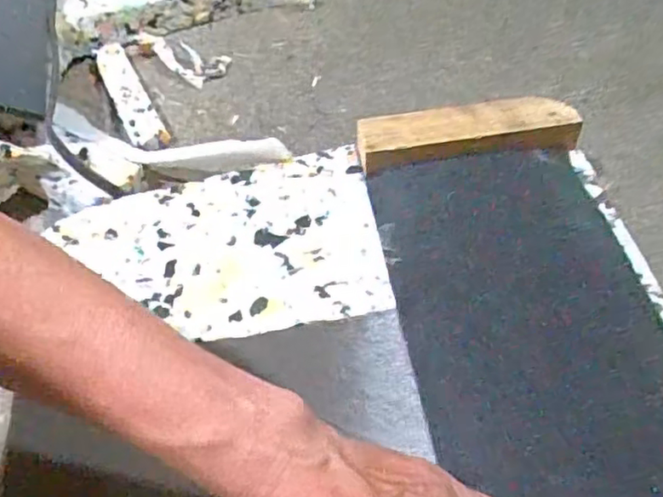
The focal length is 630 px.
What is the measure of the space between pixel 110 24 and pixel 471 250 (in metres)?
0.49

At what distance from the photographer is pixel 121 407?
25.7 centimetres

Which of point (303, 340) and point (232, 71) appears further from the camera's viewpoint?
point (232, 71)

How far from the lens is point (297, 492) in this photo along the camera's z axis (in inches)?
10.64

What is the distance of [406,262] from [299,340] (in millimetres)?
94

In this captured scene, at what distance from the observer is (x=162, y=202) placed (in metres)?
0.49

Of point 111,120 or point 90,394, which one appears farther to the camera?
point 111,120

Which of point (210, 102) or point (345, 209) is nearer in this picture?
point (345, 209)

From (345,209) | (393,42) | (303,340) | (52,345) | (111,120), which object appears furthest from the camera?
(393,42)

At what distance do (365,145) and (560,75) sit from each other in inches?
11.83

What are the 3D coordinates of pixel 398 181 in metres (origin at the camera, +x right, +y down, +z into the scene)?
(0.052, -0.051, 0.483)

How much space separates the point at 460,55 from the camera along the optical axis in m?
0.67

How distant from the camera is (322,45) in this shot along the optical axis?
70.1 cm

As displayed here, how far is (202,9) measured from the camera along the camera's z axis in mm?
731

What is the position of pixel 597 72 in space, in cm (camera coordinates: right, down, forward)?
(28.6, -18.9, 67.7)

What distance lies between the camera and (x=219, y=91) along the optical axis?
25.93 inches

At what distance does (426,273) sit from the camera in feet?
1.42

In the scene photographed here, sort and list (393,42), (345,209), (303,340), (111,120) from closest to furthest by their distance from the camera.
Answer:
(303,340) → (345,209) → (111,120) → (393,42)

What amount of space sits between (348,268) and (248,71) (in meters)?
0.33

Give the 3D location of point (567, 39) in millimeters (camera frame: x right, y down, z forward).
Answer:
(269, -238, 718)

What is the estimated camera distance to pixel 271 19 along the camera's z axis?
2.478 feet

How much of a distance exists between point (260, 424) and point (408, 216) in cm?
22.9

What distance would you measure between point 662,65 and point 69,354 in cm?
66.9
